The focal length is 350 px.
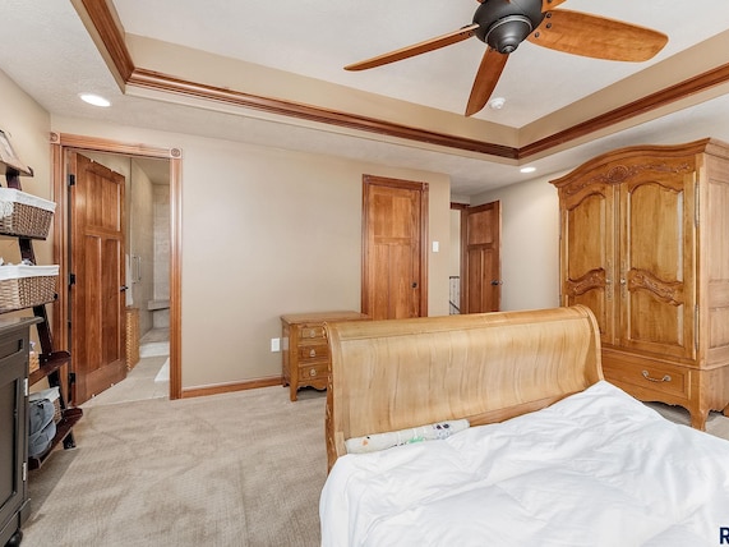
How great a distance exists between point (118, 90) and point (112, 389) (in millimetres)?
2582

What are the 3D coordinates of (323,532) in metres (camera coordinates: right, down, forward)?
(-0.12, 0.78, 1.06)

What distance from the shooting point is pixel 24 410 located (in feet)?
5.08

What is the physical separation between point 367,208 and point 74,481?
3109 millimetres

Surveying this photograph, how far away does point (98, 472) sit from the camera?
6.49ft

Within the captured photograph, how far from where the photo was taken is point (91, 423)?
2.58 metres

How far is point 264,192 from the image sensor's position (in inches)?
134

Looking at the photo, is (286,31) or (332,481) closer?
(332,481)

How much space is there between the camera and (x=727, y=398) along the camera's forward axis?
262 cm

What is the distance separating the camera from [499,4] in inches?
58.5

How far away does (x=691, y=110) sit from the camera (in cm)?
256

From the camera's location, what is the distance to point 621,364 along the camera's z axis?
2.89m

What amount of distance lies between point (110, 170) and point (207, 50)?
1.63m

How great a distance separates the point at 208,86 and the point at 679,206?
11.6ft

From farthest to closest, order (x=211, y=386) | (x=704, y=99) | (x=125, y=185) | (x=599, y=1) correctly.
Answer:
(x=125, y=185)
(x=211, y=386)
(x=704, y=99)
(x=599, y=1)

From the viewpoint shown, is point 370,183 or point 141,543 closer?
point 141,543

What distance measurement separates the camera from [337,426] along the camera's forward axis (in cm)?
127

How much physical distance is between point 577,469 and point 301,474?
1442 millimetres

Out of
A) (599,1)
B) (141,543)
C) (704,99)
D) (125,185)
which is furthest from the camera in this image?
(125,185)

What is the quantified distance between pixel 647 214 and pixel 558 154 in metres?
1.11

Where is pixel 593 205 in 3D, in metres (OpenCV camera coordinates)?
(2.05, -0.61, 3.13)

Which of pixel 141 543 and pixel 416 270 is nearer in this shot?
pixel 141 543

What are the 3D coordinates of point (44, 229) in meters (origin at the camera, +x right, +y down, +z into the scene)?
(-1.85, -0.25, 2.05)
